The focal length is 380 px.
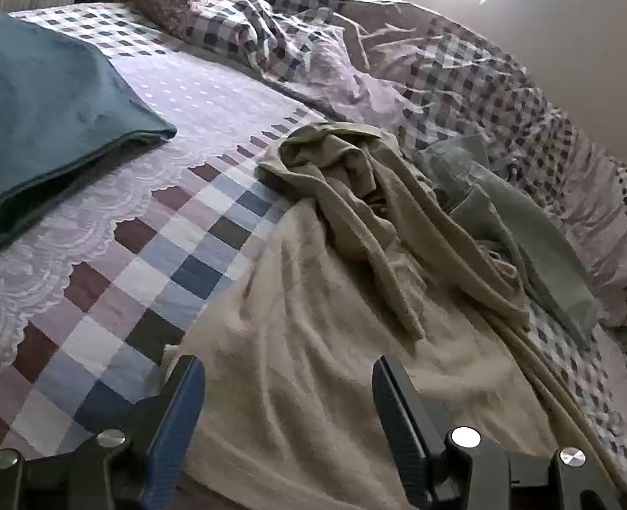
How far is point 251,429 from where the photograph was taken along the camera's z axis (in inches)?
6.60

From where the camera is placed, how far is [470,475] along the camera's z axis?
2.53 inches

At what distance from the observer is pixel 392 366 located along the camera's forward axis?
0.356 ft

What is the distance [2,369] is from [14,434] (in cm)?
3.2

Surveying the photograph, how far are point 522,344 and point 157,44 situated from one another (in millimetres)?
719

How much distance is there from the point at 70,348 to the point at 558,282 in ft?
2.143

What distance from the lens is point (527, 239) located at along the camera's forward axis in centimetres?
52.4

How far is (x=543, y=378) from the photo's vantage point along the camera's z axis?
31.5cm

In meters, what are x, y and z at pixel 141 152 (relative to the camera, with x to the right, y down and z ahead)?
(-0.132, -0.081, 0.269)

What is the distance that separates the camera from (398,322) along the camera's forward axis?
27.3 cm

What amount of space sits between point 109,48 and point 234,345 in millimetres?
521

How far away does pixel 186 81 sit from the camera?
48.8cm

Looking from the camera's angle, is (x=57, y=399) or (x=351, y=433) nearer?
(x=57, y=399)

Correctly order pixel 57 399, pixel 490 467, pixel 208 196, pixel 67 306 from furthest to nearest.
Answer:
pixel 208 196 → pixel 67 306 → pixel 57 399 → pixel 490 467

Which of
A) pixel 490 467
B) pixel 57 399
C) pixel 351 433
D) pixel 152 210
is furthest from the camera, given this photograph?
pixel 152 210

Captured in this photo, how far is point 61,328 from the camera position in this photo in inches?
6.24

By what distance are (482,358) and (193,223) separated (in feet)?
0.843

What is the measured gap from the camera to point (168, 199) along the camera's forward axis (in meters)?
0.250

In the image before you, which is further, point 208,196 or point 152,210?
point 208,196

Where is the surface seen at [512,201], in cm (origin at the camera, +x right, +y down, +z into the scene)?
(30.0, -8.2, 51.5)

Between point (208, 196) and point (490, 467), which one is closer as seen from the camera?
point (490, 467)

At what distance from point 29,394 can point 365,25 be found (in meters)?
0.959

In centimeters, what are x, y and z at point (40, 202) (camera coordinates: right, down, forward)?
(-15.7, -3.2, 17.8)
